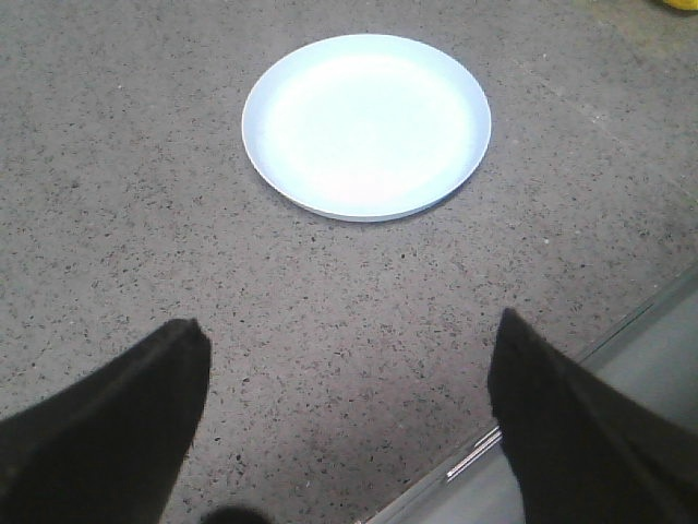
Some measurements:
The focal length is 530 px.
The distance between the lens and the point at (498, 247) is 0.355 m.
From the point at (478, 287) to the point at (203, 180) it is 0.209 m.
From the lens, the point at (207, 320) is about 0.332 m away.
The camera sees the point at (651, 265) at a depth of 0.345 m.
From where the picture was taken, the point at (53, 245) is about 0.366 m away.
The point at (203, 180) sits deeper in the scene than the point at (478, 287), by 0.052 m.
